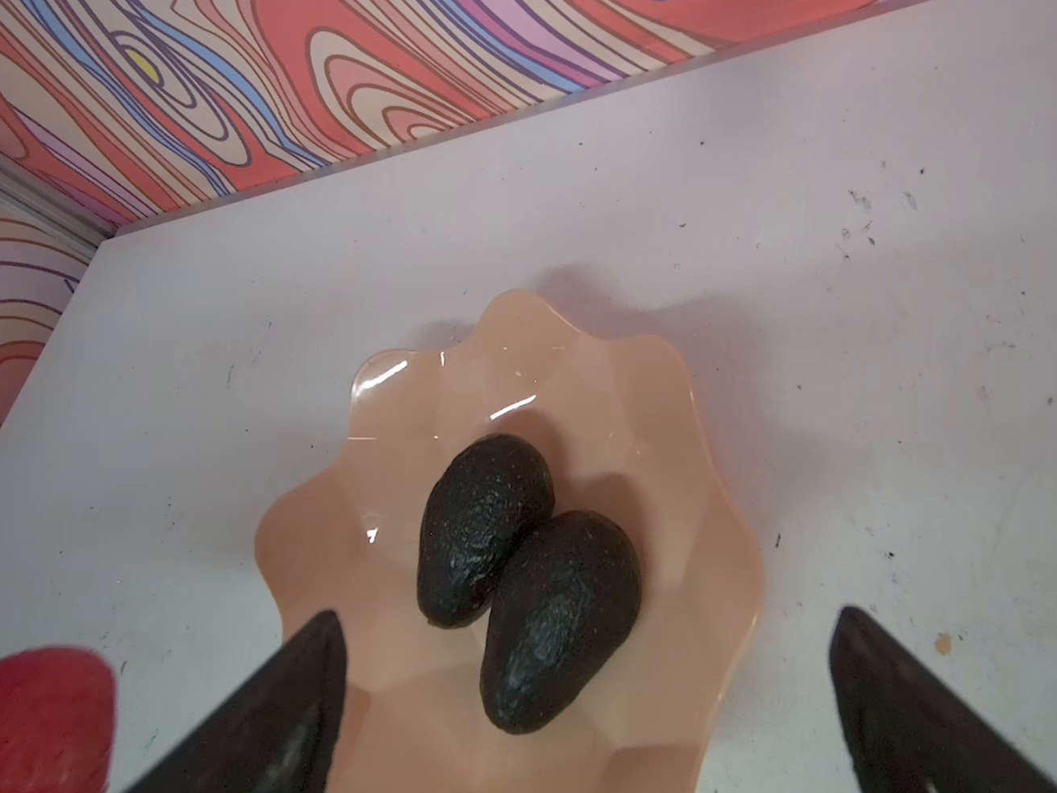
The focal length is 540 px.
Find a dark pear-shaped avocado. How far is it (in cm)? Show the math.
Position in the image: (570, 588)
Edges: (502, 578), (602, 664)
Apparent span = sqrt((602 - 502)^2 + (664 - 578)^2) = 132 px
Real span: about 5.4 cm
Depth = focal length * real span / apparent span = 540 * 5.4 / 132 = 22.1 cm
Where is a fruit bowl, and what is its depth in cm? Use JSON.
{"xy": [591, 398], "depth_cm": 29.3}
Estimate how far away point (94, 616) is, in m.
0.389
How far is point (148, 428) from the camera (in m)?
0.464
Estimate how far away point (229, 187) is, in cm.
62.5
